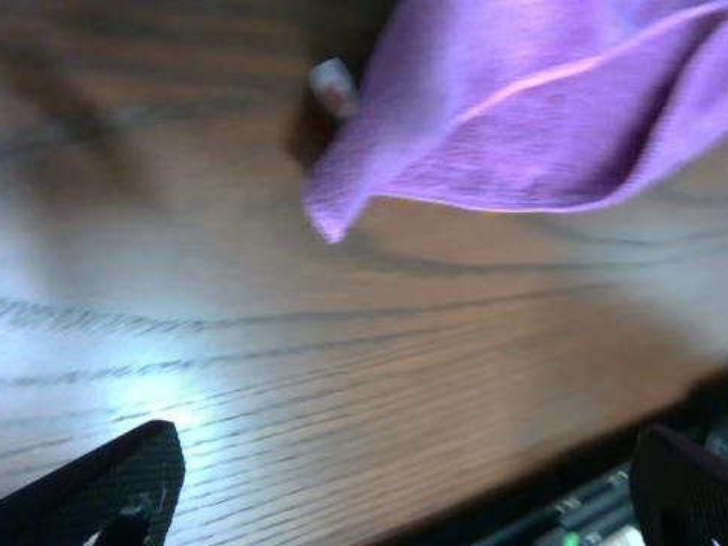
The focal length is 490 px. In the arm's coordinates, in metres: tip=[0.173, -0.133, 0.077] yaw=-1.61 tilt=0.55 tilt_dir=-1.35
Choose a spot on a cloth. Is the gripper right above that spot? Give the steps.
Cloth: at (543, 103)
Where the gripper would land: (265, 299)
Gap right in the image ~ 0.116 m
Gap up in the image ~ 0.065 m
Image right, in the arm's axes = (cos(yaw), sin(yaw)) = (cos(-1.61), sin(-1.61)) = (-0.039, -0.999)
Image up, in the arm's axes = (-sin(yaw), cos(yaw)) = (0.999, -0.039)
Move = gap right * image right + gap up * image up = 0.116 * (-0.039, -0.999) + 0.065 * (0.999, -0.039) = (0.060, -0.118) m
New position = tip + move = (0.173, -0.133) + (0.060, -0.118) = (0.233, -0.251) m
Length of the move = sqrt(0.060**2 + (-0.118)**2) = 0.132 m
Lined up (within 0.02 m)? 0.132 >= 0.02, so no
